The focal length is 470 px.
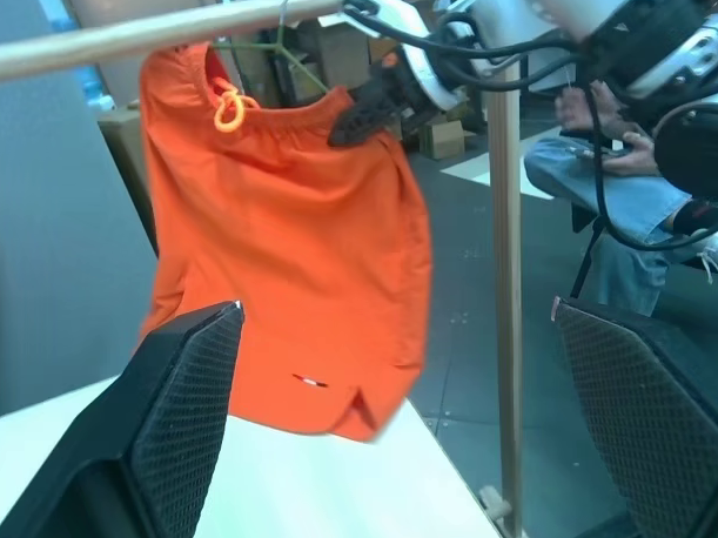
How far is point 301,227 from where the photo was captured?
1.354 feet

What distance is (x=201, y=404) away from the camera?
78 millimetres

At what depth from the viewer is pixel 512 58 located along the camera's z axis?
299mm

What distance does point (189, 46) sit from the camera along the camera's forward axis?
1.286 ft

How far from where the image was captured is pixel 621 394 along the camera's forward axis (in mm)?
78

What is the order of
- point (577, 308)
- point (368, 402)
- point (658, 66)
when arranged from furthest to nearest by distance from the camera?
point (368, 402) → point (658, 66) → point (577, 308)

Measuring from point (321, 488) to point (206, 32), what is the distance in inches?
14.95

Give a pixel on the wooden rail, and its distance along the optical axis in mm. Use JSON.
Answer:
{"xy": [140, 34], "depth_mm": 384}

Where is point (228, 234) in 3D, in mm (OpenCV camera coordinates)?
(-118, -31, 421)

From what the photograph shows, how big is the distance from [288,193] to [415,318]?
0.151 meters

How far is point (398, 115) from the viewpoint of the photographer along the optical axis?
340 millimetres

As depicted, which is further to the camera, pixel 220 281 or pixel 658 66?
pixel 220 281

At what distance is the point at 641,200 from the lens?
3.131 feet

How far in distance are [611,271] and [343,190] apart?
0.937 metres

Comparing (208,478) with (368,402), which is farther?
(368,402)

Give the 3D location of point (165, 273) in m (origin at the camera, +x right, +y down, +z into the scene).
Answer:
(-0.182, 0.004, 0.436)

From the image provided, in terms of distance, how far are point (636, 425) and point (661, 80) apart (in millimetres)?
265

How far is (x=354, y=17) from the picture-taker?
31.3 cm
